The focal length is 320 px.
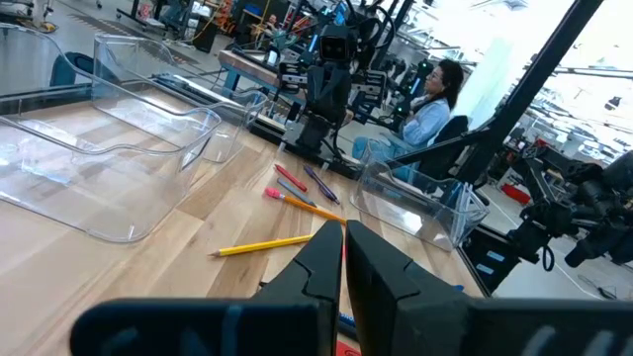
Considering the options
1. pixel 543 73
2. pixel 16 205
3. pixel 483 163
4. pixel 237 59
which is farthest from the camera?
pixel 237 59

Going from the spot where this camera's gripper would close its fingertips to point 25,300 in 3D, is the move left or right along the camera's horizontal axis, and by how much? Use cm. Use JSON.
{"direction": "left", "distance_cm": 21.3}

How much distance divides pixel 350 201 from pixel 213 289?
1.209 feet

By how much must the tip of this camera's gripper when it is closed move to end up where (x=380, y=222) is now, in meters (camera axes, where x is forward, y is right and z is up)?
(0.488, 0.104, -0.059)

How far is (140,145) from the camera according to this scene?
0.456 metres

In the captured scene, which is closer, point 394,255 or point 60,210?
point 394,255

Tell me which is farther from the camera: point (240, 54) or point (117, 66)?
point (240, 54)

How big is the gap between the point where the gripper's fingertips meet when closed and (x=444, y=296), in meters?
0.052

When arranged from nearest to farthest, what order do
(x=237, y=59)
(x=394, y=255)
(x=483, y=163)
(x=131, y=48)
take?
(x=394, y=255) < (x=131, y=48) < (x=483, y=163) < (x=237, y=59)

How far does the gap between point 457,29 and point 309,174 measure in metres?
4.560

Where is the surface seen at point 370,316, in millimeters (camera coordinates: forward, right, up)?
(75, 12, -32)

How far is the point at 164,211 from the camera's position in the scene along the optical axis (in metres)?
0.361

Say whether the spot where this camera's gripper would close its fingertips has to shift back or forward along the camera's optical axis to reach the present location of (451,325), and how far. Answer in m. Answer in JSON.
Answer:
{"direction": "back", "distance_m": 0.069}

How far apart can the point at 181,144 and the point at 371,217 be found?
1.162ft

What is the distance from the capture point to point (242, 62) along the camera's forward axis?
5.527ft

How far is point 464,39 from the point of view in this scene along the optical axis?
427.3 centimetres

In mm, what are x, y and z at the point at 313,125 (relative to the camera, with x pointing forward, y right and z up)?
(714, -13, 124)

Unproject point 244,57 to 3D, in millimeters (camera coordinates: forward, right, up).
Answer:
(1781, -413, 686)

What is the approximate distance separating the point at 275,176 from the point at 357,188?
0.652 ft

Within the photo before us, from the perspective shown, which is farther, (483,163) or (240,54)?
(240,54)

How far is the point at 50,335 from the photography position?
0.680 feet

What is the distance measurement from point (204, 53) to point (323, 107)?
469.1cm

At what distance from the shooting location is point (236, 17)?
4.376 m

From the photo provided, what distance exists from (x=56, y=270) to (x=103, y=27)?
5.323 meters

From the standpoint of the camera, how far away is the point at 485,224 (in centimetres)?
80.5

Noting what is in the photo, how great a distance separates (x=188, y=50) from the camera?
4.642 meters

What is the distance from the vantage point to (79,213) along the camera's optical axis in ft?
0.997
